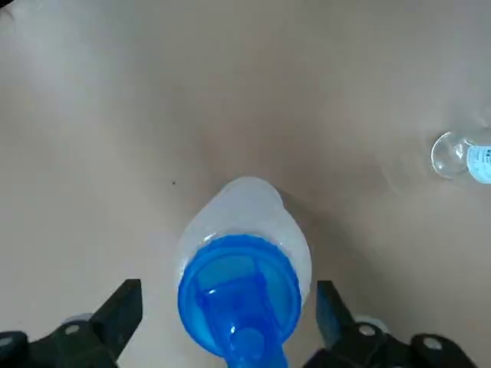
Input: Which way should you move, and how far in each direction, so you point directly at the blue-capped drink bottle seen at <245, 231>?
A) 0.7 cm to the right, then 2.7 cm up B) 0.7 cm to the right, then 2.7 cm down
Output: A
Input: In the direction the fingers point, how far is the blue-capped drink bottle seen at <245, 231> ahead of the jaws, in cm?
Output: 0.7 cm
